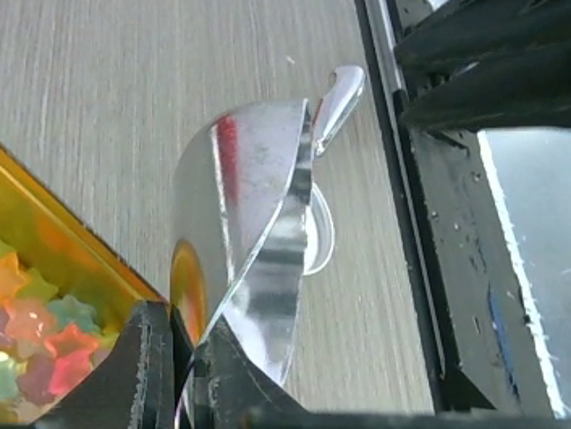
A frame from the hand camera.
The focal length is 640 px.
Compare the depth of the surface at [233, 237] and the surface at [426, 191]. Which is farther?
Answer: the surface at [426, 191]
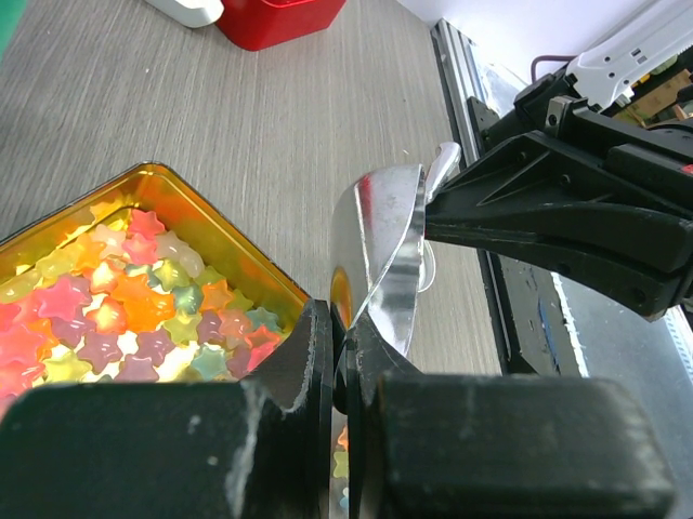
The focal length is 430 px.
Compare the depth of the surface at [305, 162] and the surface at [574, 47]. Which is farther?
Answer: the surface at [574, 47]
